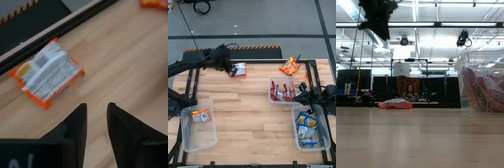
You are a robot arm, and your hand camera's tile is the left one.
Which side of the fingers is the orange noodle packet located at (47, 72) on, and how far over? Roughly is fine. left 9 cm
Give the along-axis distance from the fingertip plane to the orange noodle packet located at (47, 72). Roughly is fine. 23 cm
